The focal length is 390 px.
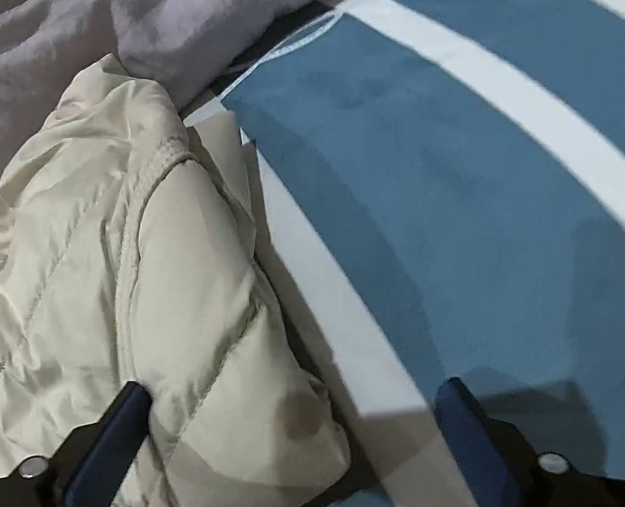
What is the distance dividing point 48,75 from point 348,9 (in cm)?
19.6

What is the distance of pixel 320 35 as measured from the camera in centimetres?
22.4

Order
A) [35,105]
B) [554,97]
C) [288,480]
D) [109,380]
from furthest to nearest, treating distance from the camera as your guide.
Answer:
[35,105]
[554,97]
[109,380]
[288,480]

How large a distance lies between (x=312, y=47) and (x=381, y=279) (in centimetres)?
16.0

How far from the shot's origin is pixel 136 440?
0.092 meters

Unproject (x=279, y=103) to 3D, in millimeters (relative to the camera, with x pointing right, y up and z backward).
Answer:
(-18, 85, -210)

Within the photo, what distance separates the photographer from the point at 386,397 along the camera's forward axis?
0.420 ft

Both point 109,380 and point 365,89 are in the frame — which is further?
point 365,89

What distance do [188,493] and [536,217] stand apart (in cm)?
15.1

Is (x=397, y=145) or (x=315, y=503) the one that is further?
(x=397, y=145)

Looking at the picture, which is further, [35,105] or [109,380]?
[35,105]

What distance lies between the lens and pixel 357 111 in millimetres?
185

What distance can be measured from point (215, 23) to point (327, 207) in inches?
5.59

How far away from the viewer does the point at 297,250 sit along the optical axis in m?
0.166

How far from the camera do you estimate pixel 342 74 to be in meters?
0.201

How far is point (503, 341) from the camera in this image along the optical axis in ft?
0.393

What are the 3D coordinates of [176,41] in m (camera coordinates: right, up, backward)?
(-0.080, 0.130, -0.202)

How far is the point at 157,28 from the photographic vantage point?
0.194 meters

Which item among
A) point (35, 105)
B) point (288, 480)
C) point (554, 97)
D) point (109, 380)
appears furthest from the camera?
point (35, 105)

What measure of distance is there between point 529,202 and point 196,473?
148 millimetres

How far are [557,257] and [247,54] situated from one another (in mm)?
229

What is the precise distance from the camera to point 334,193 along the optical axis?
17.0 centimetres

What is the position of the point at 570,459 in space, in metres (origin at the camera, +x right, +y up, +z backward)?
(0.086, -0.065, -0.094)
